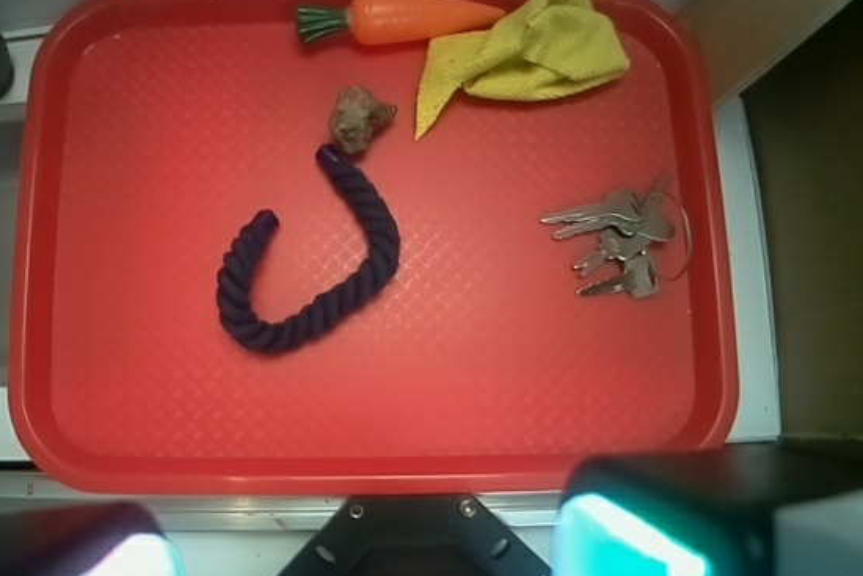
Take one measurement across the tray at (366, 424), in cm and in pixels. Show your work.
Physical size: about 41.0 cm
Edges: (17, 239), (724, 234)
Size in pixels = sqrt((724 - 17)^2 + (239 - 234)^2) = 707 px
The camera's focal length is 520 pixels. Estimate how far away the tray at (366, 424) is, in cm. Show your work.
Depth = focal length * physical size / size in pixels = 520 * 41.0 / 707 = 30.2 cm
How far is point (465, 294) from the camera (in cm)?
30.2
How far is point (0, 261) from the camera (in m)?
0.299
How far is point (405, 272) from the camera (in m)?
0.302
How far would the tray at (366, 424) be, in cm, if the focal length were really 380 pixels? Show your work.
Depth = focal length * physical size / size in pixels = 380 * 41.0 / 707 = 22.0 cm
